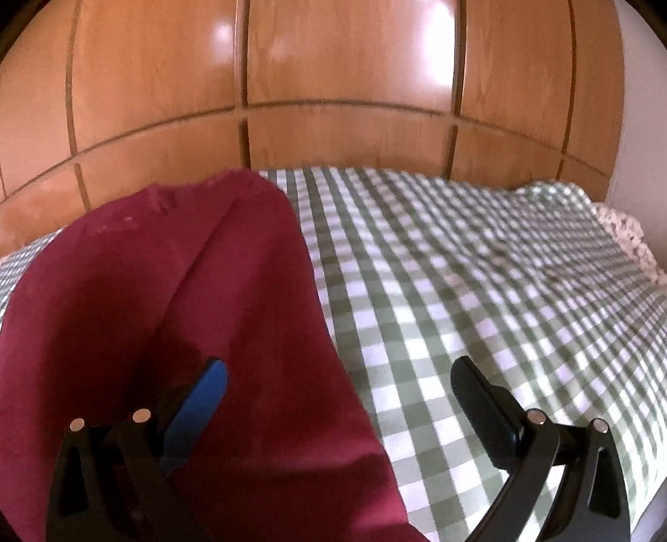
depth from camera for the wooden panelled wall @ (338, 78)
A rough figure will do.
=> 374 millimeters
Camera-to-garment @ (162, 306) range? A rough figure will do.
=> 150 millimeters
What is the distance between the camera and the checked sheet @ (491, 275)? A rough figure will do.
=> 222 millimeters
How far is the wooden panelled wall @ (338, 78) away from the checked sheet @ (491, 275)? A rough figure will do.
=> 388 millimeters
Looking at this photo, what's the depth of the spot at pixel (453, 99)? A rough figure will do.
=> 407 millimeters
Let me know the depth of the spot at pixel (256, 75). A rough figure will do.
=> 350 millimeters
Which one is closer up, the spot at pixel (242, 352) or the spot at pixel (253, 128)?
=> the spot at pixel (242, 352)
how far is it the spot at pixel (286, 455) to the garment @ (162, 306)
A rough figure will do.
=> 122 millimeters
